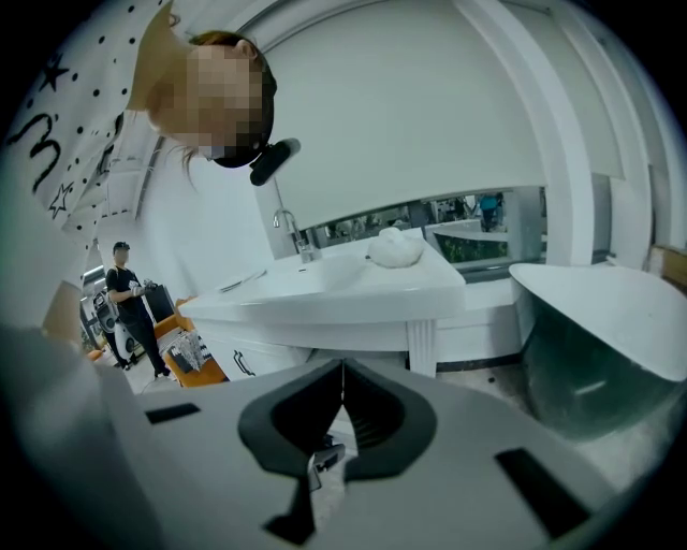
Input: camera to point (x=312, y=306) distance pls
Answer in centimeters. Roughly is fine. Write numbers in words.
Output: Twenty-four centimetres.
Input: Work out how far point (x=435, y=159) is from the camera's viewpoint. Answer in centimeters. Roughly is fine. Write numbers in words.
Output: Sixty-one centimetres.
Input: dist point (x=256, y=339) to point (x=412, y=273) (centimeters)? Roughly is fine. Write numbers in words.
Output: Forty-four centimetres.
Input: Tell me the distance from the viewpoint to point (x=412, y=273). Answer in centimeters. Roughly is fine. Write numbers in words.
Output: Thirty centimetres.
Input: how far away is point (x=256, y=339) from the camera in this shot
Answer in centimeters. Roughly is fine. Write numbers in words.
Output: Forty centimetres.
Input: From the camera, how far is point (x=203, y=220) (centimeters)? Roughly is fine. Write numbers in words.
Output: One hundred centimetres.
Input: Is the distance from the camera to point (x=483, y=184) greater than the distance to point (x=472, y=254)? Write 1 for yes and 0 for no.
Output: 0
